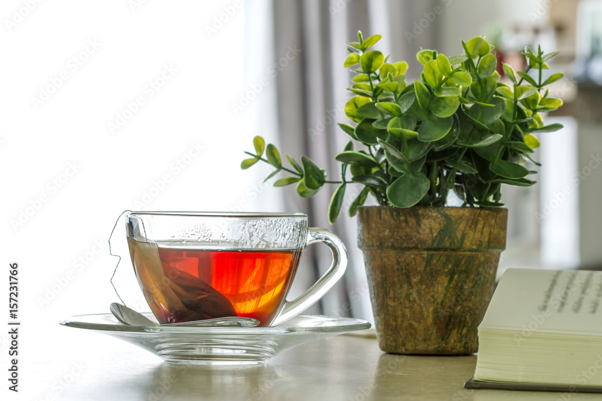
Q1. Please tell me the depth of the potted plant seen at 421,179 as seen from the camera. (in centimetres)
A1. Relative to the camera, the potted plant seen at 421,179 sits at a depth of 45.1 cm.

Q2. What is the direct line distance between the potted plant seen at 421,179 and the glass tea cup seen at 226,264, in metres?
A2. The distance from the potted plant seen at 421,179 to the glass tea cup seen at 226,264 is 0.109 m.

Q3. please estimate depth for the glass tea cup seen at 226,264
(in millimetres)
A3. The estimated depth of the glass tea cup seen at 226,264 from the camera is 422 mm.

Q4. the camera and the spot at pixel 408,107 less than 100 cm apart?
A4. yes

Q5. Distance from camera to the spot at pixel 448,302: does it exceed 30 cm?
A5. yes

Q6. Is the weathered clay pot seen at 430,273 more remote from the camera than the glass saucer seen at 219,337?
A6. yes

